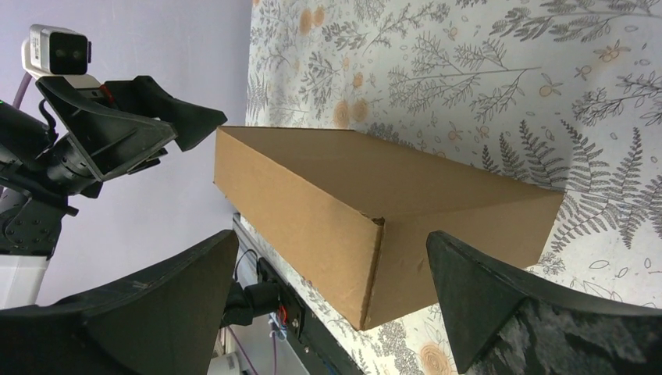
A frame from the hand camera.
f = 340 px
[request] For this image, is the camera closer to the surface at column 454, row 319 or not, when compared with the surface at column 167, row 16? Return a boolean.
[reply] true
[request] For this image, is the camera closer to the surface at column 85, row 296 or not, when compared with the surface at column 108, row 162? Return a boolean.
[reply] true
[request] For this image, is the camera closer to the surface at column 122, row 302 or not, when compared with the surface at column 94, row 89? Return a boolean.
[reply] true
